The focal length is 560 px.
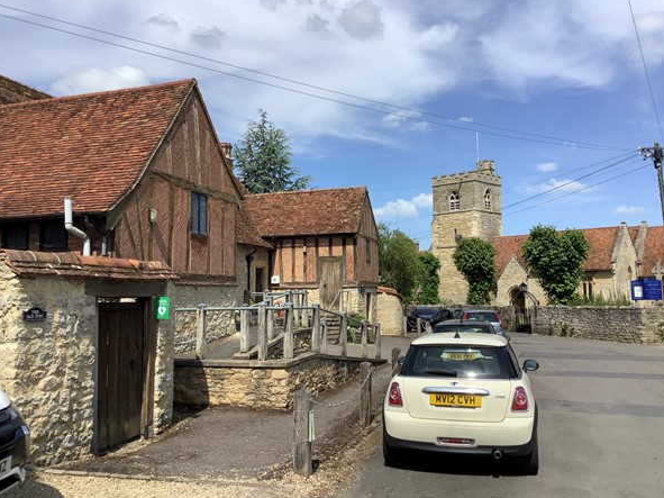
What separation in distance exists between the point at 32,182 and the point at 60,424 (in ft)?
25.2

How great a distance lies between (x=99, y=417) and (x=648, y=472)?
6.70 meters

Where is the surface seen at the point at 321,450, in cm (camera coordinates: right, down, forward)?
(-13, 268, 748)

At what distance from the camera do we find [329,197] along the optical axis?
26.0 meters

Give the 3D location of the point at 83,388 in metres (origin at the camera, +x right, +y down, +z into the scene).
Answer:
(-3.03, 1.70, 6.85)

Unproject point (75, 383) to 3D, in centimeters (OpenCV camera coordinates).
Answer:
(-306, 161, 671)

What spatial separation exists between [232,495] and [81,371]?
2.63 meters

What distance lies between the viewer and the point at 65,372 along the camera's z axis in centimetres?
655

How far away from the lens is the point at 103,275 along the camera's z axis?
7130 mm

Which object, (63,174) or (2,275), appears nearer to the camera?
(2,275)

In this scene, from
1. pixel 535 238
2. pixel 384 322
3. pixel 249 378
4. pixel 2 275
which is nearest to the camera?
pixel 2 275

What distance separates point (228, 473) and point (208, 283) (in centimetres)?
915

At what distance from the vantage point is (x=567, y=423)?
9038 mm

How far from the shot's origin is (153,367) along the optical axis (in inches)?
325

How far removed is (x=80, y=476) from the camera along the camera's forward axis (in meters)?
5.85

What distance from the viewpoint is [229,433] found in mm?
8664

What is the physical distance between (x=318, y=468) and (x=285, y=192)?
21.6 metres

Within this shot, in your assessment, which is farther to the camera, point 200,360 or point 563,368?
point 563,368

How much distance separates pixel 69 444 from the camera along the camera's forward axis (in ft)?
21.7

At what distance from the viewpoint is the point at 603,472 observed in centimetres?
642

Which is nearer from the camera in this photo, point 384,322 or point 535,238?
point 384,322

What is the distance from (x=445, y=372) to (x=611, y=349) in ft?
63.9

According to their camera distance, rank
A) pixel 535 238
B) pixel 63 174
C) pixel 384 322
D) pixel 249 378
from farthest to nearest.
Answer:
pixel 535 238 → pixel 384 322 → pixel 63 174 → pixel 249 378
